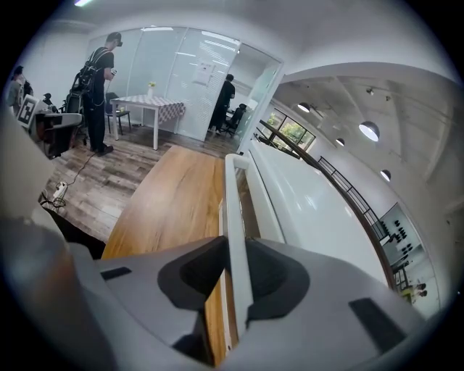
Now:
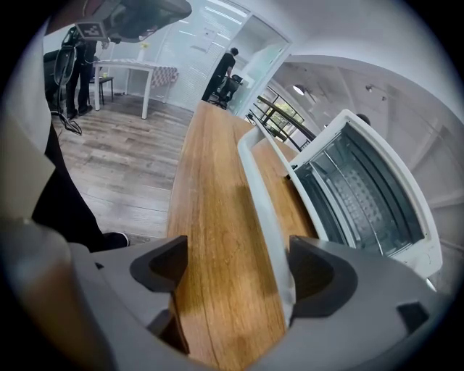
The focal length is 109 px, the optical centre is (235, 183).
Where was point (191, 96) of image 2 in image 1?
[198, 126]
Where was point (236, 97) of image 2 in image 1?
[241, 123]
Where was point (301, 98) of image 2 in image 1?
[309, 115]
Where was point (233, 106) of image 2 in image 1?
[240, 131]
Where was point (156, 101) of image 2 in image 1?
[169, 132]
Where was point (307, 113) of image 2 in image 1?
[316, 129]
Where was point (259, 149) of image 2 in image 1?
[205, 189]
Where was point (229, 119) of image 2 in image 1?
[190, 161]
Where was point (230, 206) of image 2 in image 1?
[141, 237]
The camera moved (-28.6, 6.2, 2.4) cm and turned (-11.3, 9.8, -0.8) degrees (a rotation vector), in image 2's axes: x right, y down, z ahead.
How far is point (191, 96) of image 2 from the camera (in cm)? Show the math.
In image 1: (198, 126)
Lens distortion: too large to triangulate
Estimated depth ≈ 184.1 cm
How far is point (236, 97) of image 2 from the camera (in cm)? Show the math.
In image 1: (241, 123)
Lens distortion: too large to triangulate
Estimated depth ≈ 257.8 cm
